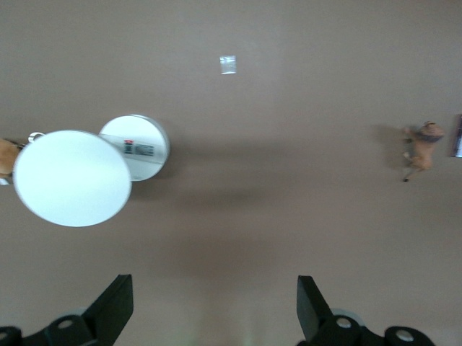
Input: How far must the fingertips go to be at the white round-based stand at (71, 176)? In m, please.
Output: 0.236
